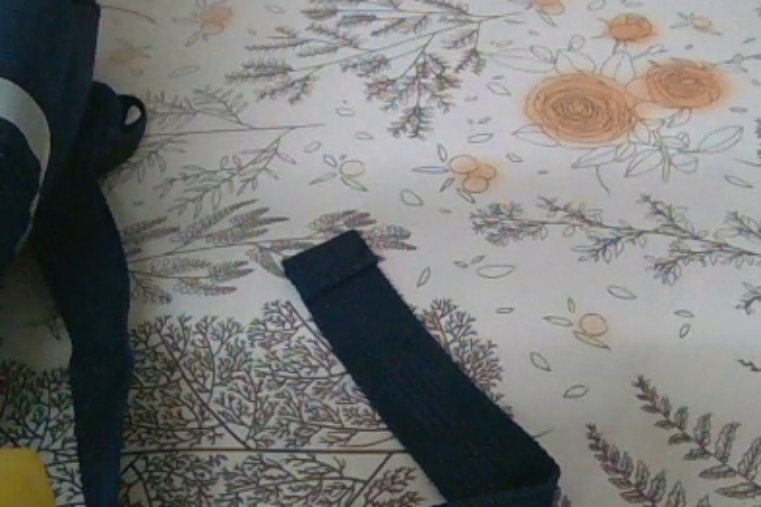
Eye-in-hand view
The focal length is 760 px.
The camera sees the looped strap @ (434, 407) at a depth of 191mm.
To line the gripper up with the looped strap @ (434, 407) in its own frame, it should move 3mm to the right and 58mm down.
